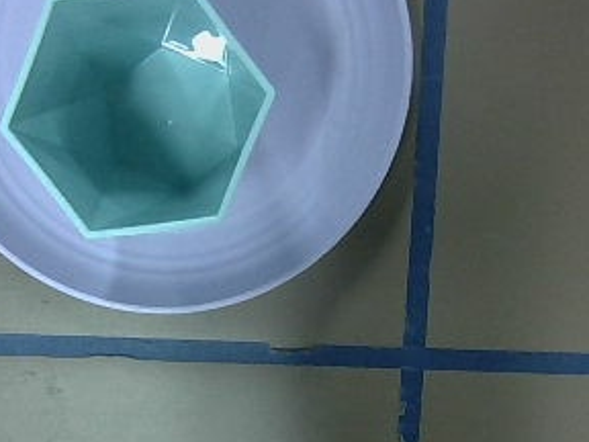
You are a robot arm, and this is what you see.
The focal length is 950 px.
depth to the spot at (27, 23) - 0.40m
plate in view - 1
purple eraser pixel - Not in this picture
